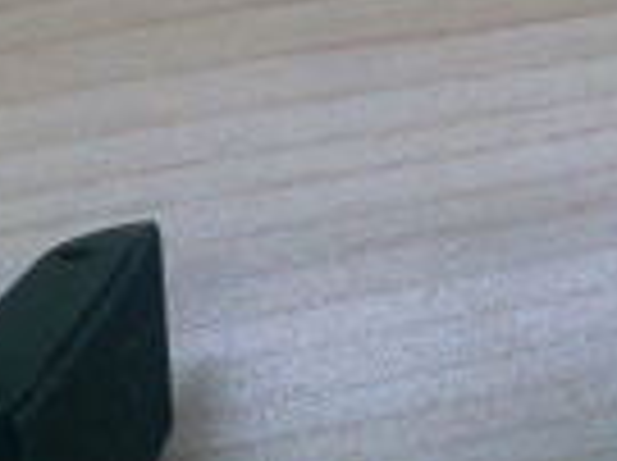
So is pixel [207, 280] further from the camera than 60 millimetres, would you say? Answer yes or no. yes
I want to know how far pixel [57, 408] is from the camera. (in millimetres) 69 millimetres
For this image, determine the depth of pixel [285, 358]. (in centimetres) 11.3 centimetres
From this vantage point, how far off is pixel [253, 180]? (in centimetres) 12.4 centimetres
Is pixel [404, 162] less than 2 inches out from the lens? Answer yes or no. no
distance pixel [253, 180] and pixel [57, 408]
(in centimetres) 5.9 centimetres
